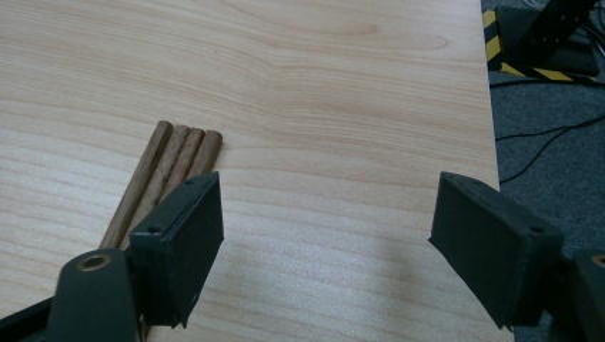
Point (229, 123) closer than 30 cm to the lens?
yes
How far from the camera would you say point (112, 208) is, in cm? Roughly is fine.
13 cm
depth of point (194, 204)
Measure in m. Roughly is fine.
0.08 m
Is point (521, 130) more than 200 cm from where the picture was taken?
no
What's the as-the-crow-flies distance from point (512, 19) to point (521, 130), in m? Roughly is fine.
0.50 m
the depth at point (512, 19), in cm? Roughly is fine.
109 cm
